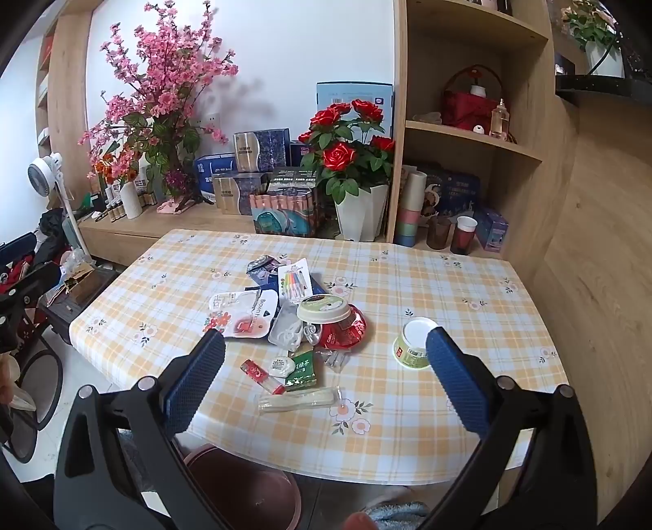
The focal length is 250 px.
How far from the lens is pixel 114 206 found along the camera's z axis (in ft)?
3.373

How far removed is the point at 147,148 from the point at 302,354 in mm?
1067

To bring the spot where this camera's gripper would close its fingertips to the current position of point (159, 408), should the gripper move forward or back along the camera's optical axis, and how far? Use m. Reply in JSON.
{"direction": "back", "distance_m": 0.072}

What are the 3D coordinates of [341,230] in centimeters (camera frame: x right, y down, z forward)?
(4.7, -9.6, 78.6)

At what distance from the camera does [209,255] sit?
0.674m

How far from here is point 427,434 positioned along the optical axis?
28.4cm

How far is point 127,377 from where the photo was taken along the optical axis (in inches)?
13.06

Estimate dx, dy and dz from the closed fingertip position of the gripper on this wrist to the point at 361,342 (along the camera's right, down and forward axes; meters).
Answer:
(0.062, 0.110, 0.309)

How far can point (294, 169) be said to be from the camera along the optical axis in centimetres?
85.2

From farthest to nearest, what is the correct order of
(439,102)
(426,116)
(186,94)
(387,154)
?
1. (186,94)
2. (439,102)
3. (387,154)
4. (426,116)

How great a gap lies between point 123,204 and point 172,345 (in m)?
1.093

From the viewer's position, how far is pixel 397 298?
20.99 inches

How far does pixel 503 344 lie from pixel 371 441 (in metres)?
0.335

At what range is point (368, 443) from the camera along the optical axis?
28.3cm

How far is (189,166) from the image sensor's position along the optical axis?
1.005m

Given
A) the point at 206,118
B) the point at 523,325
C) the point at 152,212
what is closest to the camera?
the point at 523,325

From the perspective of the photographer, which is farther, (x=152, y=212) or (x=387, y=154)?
(x=152, y=212)

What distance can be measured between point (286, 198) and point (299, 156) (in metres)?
0.271

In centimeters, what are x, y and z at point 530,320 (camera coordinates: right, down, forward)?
(49.2, 14.2, 44.6)

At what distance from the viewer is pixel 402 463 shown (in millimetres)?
251

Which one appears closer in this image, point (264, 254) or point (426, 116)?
point (426, 116)

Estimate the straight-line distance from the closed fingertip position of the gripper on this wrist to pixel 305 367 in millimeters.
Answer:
274

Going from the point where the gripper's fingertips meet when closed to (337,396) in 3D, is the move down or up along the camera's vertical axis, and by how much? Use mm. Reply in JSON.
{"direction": "down", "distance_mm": 172}

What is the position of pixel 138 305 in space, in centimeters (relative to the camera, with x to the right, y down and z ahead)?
(-47.0, 10.9, 49.3)

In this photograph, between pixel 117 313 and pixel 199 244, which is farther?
pixel 199 244

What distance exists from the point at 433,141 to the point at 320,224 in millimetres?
535

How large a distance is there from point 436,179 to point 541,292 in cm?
52.4
